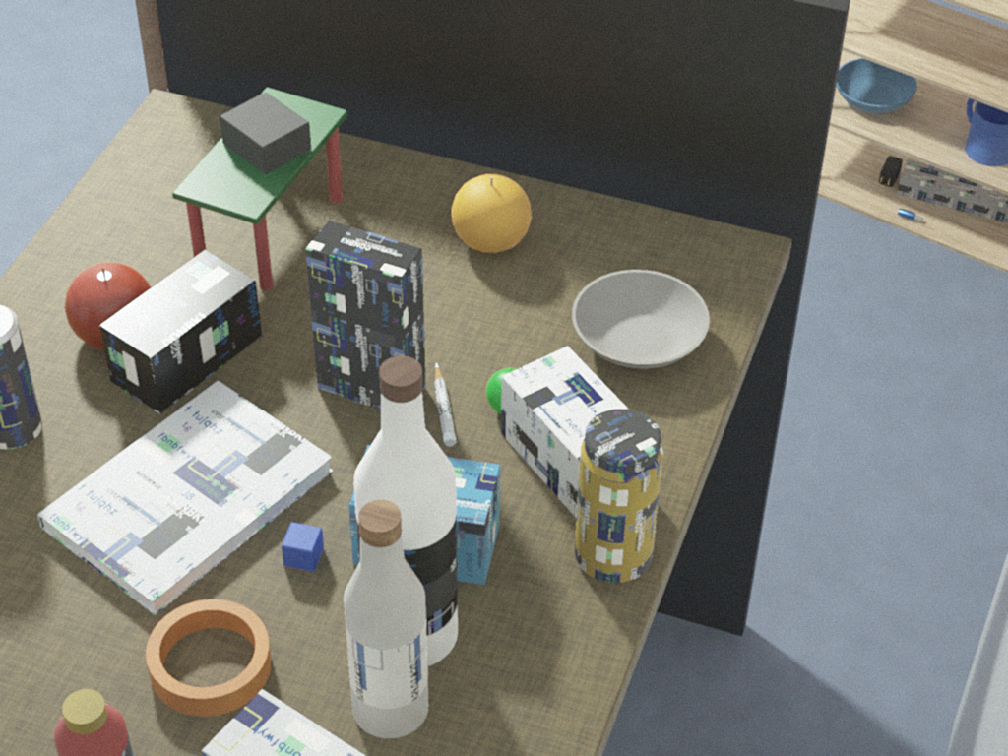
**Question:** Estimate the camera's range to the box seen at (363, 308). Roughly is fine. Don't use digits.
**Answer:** five feet

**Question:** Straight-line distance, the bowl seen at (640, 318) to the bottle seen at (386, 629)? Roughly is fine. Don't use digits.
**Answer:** two feet

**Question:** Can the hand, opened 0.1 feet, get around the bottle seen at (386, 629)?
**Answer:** no

